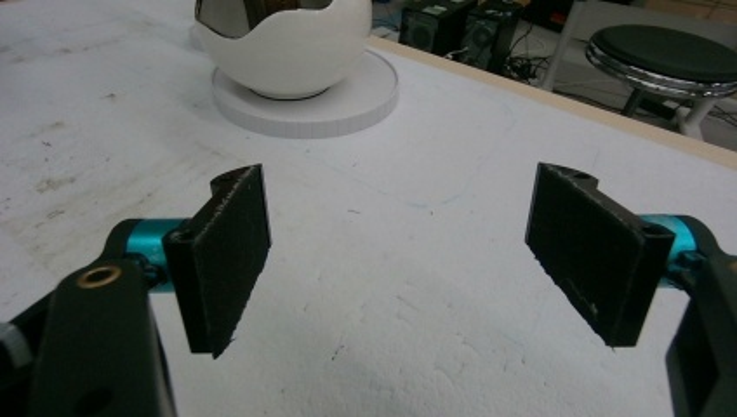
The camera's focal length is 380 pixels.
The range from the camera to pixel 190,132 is 29 centimetres.
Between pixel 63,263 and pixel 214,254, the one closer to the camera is pixel 214,254.
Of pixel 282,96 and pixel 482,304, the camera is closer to pixel 482,304.
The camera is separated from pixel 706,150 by 35 centimetres.
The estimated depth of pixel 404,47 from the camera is 44 centimetres.
